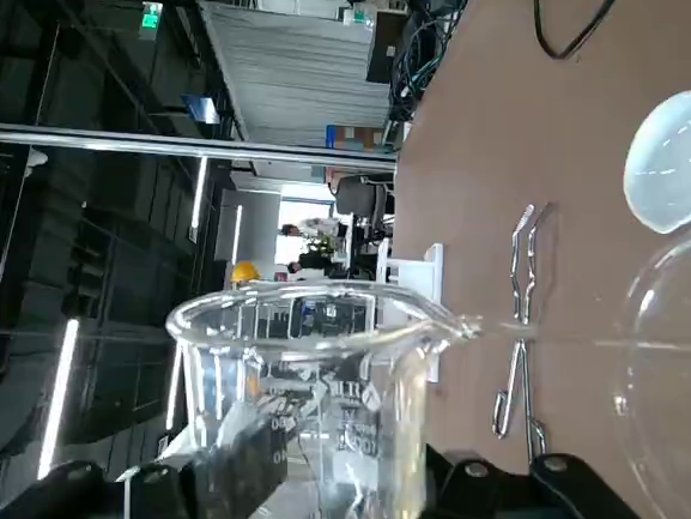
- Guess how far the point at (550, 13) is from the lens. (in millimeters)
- 418 mm
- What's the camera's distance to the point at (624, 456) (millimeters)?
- 279 mm
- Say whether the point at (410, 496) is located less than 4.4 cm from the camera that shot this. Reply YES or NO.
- NO
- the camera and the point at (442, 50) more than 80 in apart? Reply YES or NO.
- NO
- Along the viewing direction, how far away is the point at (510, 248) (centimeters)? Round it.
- 47 cm
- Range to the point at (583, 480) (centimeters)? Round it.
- 9 cm
